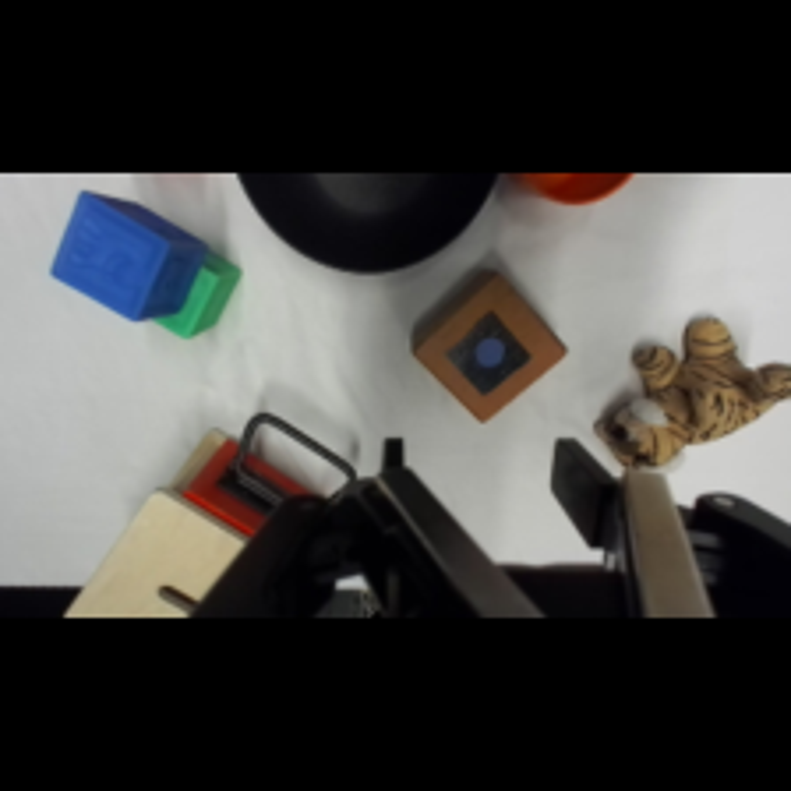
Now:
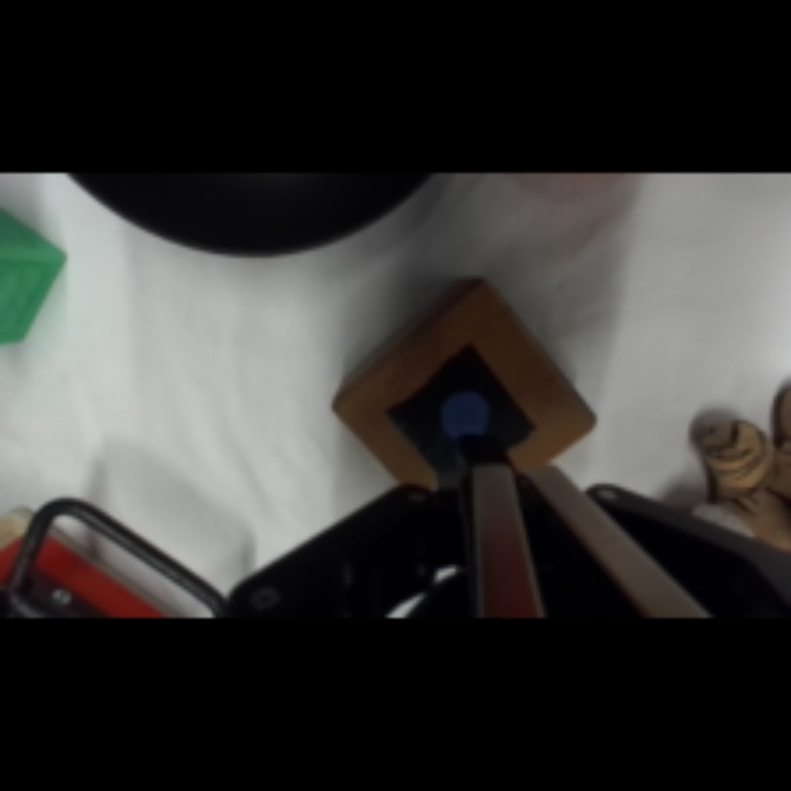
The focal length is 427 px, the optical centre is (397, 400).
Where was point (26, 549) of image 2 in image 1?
[242, 443]
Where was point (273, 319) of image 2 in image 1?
[368, 301]
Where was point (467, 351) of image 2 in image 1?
[490, 314]
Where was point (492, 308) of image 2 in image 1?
[503, 289]
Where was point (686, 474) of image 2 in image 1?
[630, 381]
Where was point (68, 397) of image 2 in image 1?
[243, 357]
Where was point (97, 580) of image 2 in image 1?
[267, 469]
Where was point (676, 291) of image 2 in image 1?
[617, 266]
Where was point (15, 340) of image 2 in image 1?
[212, 324]
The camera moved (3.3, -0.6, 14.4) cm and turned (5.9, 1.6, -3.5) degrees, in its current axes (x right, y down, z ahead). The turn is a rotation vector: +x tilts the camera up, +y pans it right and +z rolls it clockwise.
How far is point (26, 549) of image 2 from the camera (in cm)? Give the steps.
Same point in image 1: (242, 443)
Lens distortion: small
With the camera's turn undone = (242, 443) rotated by (-5.9, -1.6, 3.5) degrees = (222, 478)
Disparity in x = 222 - 26 = 196 px
Pixels from centre = 222 - 397 = -175 px
Depth = (focal length · move right - pixels from centre · move ahead) / disparity = (427 · 3.3 - (-175) · 14.4) / 196 = (1409.1 - (-2520)) / 196 = 3929.1 / 196 = 20.0 cm
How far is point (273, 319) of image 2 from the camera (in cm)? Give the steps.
Same point in image 1: (368, 301)
Lens distortion: small
With the camera's turn undone = (368, 301) rotated by (-5.9, -1.6, 3.5) degrees = (361, 344)
Disparity in x = 361 - 273 = 88 px
Pixels from centre = 361 - 397 = -36 px
Depth = (focal length · move right - pixels from centre · move ahead) / disparity = (427 · 3.3 - (-36) · 14.4) / 88 = (1409.1 - (-518.4)) / 88 = 1927.5 / 88 = 21.9 cm
